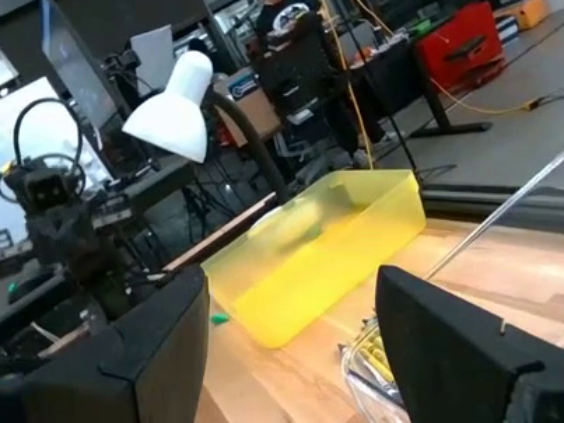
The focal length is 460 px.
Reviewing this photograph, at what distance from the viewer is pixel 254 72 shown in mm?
2435

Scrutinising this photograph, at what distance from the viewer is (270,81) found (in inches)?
96.18

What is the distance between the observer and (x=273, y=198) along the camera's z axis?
89.6cm

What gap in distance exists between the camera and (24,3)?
3.054 m

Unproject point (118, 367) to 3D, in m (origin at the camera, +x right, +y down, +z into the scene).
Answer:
(-0.022, 0.020, 0.058)

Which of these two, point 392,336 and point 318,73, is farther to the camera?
point 318,73

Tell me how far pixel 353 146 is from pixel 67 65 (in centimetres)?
194.6

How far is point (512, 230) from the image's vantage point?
1.481 feet

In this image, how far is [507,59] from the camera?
13.459 feet

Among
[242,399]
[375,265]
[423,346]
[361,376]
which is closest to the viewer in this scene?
[423,346]

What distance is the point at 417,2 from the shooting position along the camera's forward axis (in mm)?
4543

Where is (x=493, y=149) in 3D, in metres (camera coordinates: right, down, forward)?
(1.250, -0.371, 2.762)

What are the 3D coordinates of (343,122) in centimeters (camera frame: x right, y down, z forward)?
(37.3, -54.5, 281.1)

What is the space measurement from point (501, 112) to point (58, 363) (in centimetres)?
357.2

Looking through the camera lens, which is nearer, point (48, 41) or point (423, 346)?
point (423, 346)

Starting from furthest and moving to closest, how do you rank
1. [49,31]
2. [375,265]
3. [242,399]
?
[49,31] → [375,265] → [242,399]

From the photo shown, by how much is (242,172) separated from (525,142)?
2.146 m

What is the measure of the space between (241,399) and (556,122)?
2.805 m

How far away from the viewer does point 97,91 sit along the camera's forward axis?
3.904 ft

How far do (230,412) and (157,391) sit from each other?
387mm

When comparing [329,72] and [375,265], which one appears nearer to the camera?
[375,265]

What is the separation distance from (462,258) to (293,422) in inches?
8.78

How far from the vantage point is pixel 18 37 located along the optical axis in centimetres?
308.0
